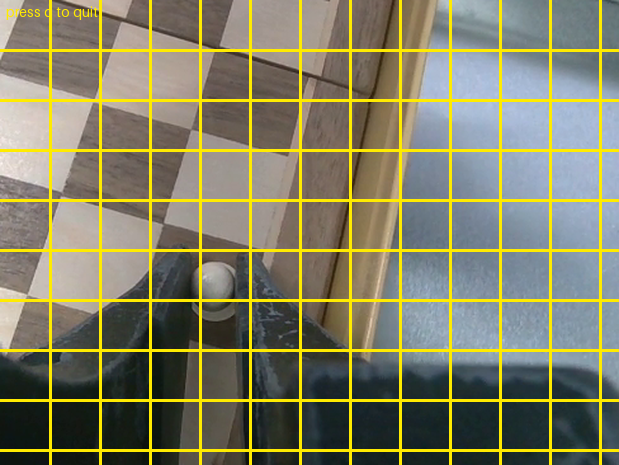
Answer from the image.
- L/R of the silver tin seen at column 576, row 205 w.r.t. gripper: Right.
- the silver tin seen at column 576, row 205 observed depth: 7.8 in.
